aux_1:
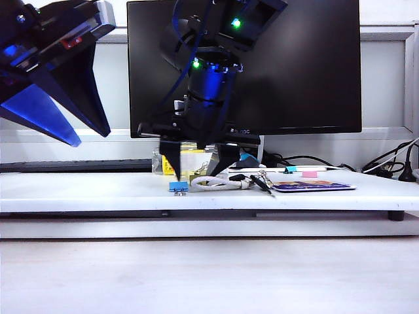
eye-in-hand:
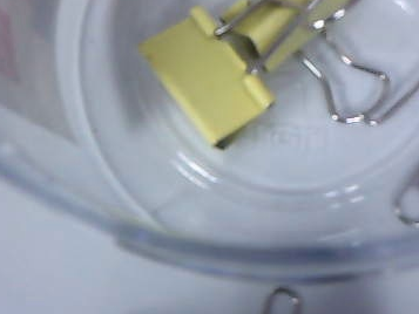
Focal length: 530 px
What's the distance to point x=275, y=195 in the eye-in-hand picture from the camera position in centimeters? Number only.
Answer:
10.9
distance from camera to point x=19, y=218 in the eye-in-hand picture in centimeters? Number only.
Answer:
11.9
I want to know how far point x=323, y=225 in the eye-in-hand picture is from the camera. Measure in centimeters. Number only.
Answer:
10.7
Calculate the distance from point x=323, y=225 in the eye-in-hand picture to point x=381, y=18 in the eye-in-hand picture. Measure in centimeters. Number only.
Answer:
4.6
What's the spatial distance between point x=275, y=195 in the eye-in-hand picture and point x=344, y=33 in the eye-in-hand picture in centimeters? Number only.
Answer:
3.7
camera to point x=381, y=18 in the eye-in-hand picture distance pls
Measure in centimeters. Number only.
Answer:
11.1
